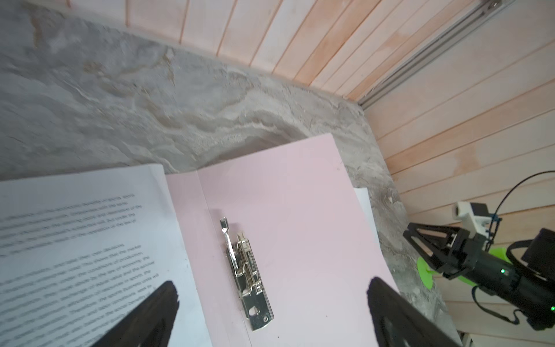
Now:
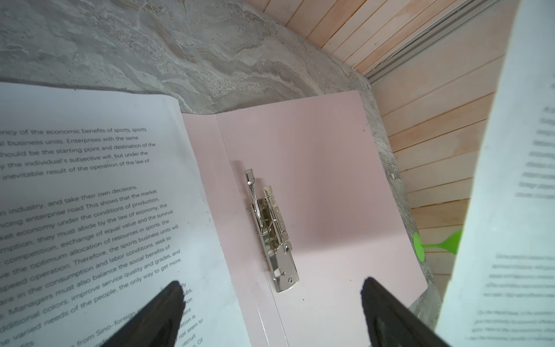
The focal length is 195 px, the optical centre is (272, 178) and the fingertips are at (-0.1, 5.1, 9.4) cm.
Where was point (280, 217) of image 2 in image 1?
[253, 260]
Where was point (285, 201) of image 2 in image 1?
[259, 242]
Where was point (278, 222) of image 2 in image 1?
[250, 264]
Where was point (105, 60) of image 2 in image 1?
[105, 142]
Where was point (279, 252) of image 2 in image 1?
[252, 292]
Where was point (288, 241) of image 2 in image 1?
[260, 282]
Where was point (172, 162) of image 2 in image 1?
[155, 219]
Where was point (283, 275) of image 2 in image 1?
[257, 313]
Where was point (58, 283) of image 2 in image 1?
[57, 330]
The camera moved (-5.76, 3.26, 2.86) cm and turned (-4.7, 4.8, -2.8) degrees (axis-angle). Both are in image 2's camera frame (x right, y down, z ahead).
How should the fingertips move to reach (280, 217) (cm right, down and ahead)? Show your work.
Match in image 1: (253, 260)
Lens distortion: small
Without the rotation = (253, 260) rotated by (4.7, -4.8, 2.8) degrees = (234, 241)
Parallax in x = 234 - 280 = -46 px
Pixels from centre = 234 - 272 = -38 px
Depth = (focal length * move right - pixels from centre * move ahead) / parallax = (195 * (-5.76) - (-38) * 2.86) / (-46) = (-1123.2 - (-108.68)) / (-46) = -1014.52 / (-46) = 22.1 cm
Right of the camera: about 1.0 cm
Down from the camera: about 4.1 cm
Offset = (right, down, depth) - fingertips = (1.0, 4.1, 22.1) - (-0.1, 5.1, 9.4) = (1.1, -1.0, 12.7) cm
Would the fingertips close on that exact spot? no
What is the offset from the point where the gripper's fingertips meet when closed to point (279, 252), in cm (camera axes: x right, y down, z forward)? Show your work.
Match in image 1: (252, 292)
Lens distortion: small
Without the rotation = (252, 292) rotated by (4.7, -4.8, 2.8) degrees = (231, 271)
Parallax in x = 231 - 279 = -48 px
Pixels from centre = 231 - 272 = -41 px
Depth = (focal length * move right - pixels from centre * move ahead) / parallax = (195 * (-5.76) - (-41) * 2.86) / (-48) = (-1123.2 - (-117.26)) / (-48) = -1005.94 / (-48) = 21.0 cm
Right of the camera: about 0.8 cm
Down from the camera: about 7.4 cm
Offset = (right, down, depth) - fingertips = (0.8, 7.4, 21.0) - (-0.1, 5.1, 9.4) = (0.9, 2.3, 11.6) cm
Would the fingertips close on that exact spot? no
